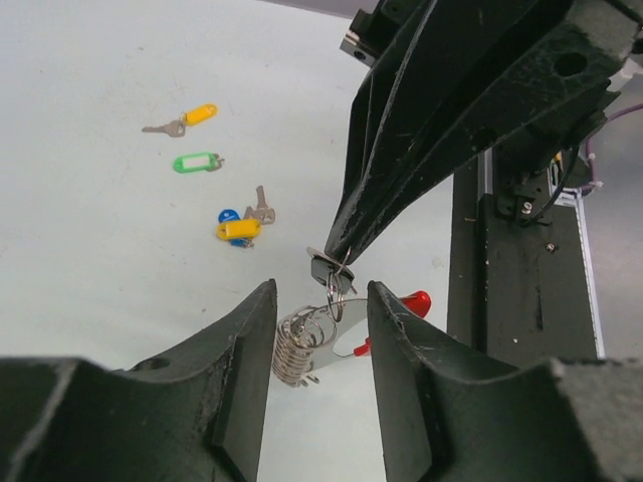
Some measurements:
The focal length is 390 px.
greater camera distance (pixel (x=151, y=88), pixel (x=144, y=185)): Pixel (x=151, y=88)
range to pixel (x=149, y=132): 49.2 cm
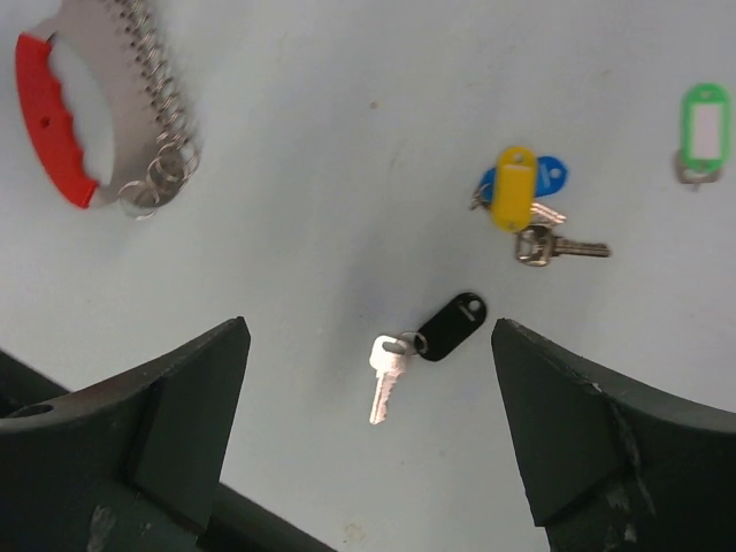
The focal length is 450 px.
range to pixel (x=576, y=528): 9.1 cm
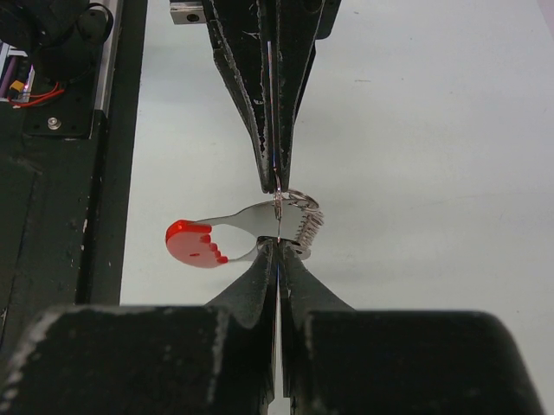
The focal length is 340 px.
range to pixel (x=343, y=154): 45.4 cm
